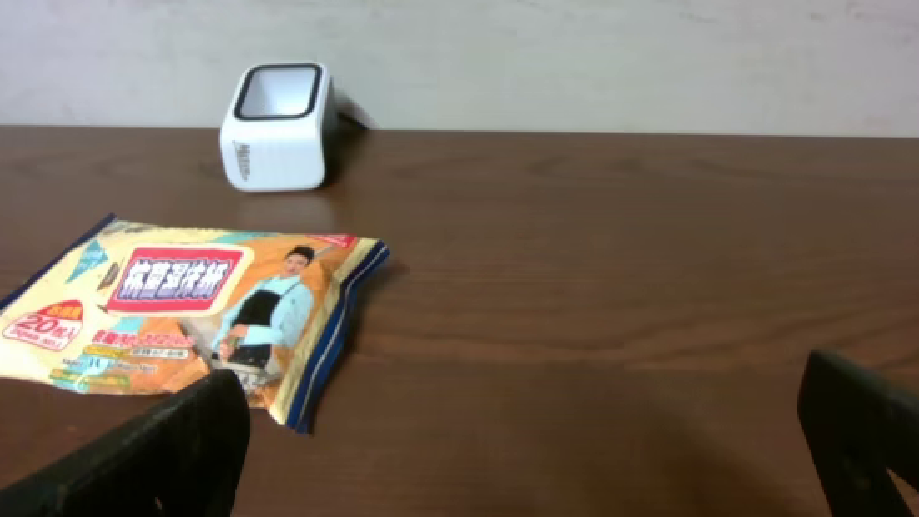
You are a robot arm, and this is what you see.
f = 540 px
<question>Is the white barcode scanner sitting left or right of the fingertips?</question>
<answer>left</answer>
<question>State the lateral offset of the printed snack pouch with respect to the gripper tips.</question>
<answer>left by 20.1 cm</answer>
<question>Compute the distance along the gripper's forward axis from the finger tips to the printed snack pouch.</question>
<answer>roughly 18.4 cm</answer>
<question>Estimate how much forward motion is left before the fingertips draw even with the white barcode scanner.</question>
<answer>roughly 38.5 cm</answer>
